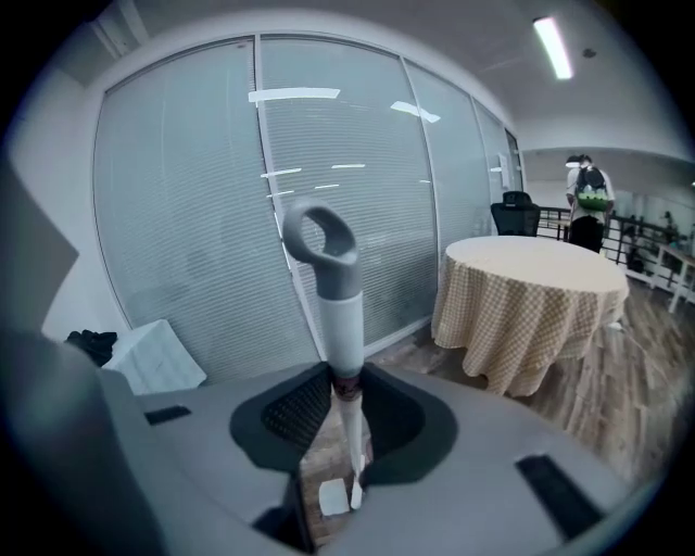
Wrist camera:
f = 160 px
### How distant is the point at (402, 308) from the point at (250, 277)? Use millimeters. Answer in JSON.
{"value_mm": 1045}

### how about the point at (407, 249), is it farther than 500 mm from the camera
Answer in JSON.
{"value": true}

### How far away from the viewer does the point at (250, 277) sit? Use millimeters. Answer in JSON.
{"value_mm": 755}

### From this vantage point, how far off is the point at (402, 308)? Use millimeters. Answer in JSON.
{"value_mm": 1218}

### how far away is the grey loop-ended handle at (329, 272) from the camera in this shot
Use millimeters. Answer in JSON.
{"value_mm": 79}

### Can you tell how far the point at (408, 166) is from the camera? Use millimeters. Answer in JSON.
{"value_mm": 931}

